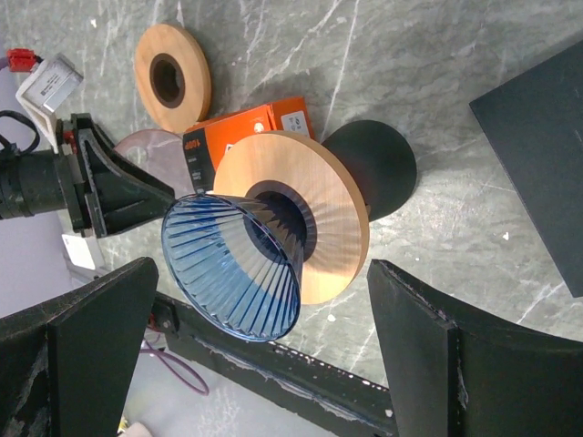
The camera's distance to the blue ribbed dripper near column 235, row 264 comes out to 263 mm.
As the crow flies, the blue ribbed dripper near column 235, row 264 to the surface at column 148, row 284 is 123 mm.
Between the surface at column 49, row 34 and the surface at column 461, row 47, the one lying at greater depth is the surface at column 49, row 34.
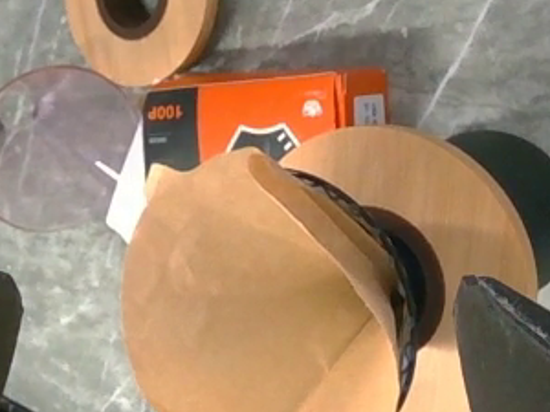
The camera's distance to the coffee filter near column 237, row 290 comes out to 247 mm.
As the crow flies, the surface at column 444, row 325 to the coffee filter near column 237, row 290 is 86 mm.
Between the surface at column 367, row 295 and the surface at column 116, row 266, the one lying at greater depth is the surface at column 116, row 266.
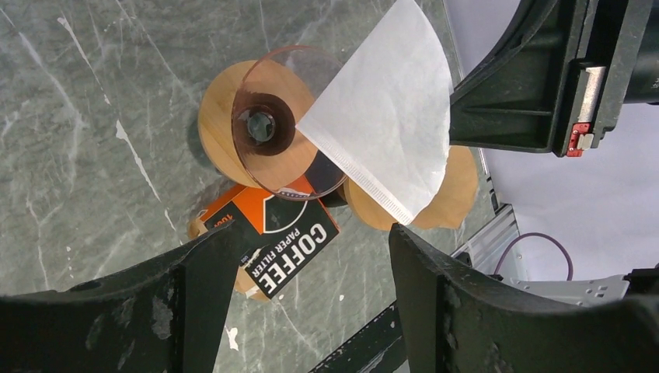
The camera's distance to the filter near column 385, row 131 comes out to 225 mm.
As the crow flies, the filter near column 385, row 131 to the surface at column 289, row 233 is 241 mm.
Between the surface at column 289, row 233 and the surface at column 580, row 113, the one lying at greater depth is the surface at column 289, row 233.
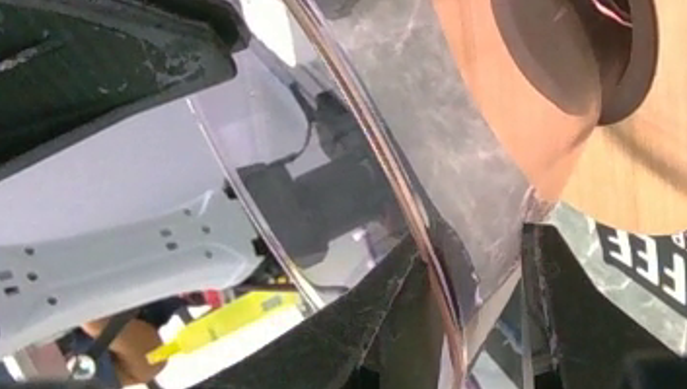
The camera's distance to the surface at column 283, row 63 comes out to 208 mm.
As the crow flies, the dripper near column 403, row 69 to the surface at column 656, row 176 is 81 mm.
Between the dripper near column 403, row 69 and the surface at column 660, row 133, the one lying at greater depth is the surface at column 660, row 133.
